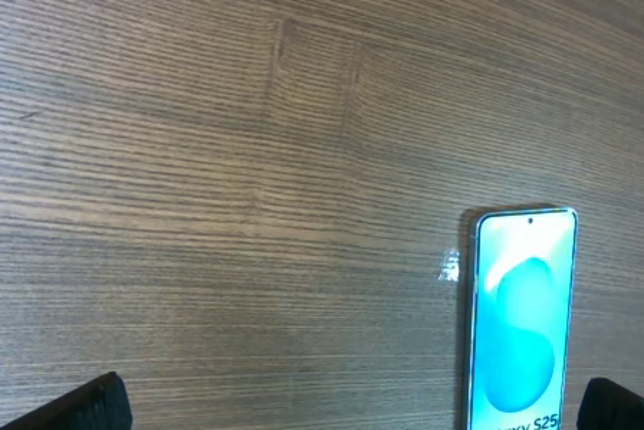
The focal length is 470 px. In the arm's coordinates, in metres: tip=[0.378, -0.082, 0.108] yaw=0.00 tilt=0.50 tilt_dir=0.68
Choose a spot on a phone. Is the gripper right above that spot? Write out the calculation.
Phone: at (522, 332)
Where the gripper would land: (249, 273)
Offset right in the picture ≈ 0.152 m
Offset up in the picture ≈ -0.046 m
Picture right, in the arm's axes = (cos(yaw), sin(yaw)) = (cos(0.00), sin(0.00)) = (1.000, 0.000)
Picture up, in the arm's axes = (-sin(yaw), cos(yaw)) = (0.000, 1.000)
Move = offset right × picture right + offset up × picture up = 0.152 × (1.000, 0.000) + (-0.046) × (0.000, 1.000) = (0.152, -0.046) m
Goal = tip + move = (0.378, -0.082) + (0.152, -0.046) = (0.530, -0.128) m
Distance to move = √(0.152² + (-0.046)²) = 0.159 m
Lined up (within 0.02 m)? 0.159 ≥ 0.02, so no
